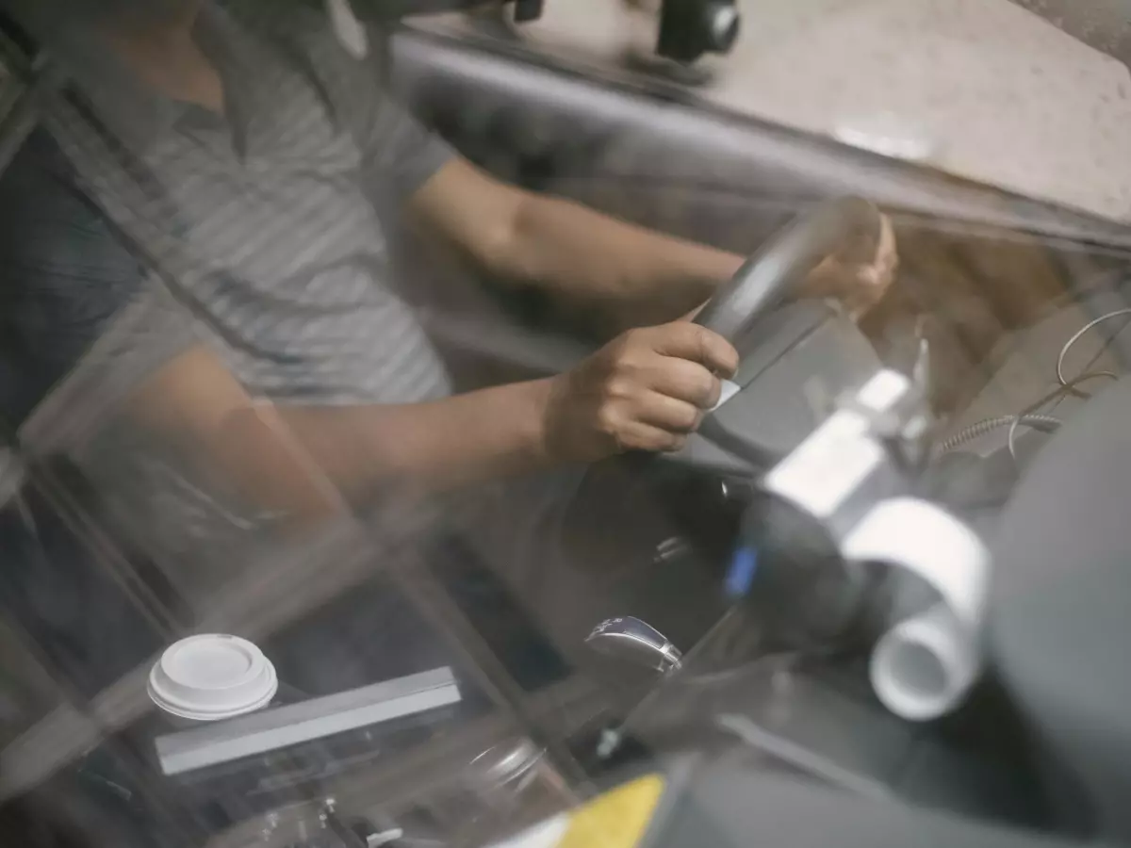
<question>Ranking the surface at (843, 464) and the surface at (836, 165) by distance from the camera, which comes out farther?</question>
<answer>the surface at (836, 165)</answer>
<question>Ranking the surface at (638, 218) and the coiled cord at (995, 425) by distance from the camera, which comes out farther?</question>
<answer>the surface at (638, 218)</answer>
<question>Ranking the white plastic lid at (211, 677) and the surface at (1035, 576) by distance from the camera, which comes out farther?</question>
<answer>the white plastic lid at (211, 677)</answer>
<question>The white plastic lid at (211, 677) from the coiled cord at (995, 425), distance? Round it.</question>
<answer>0.6 metres</answer>
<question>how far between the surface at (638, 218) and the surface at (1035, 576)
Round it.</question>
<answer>0.7 metres</answer>
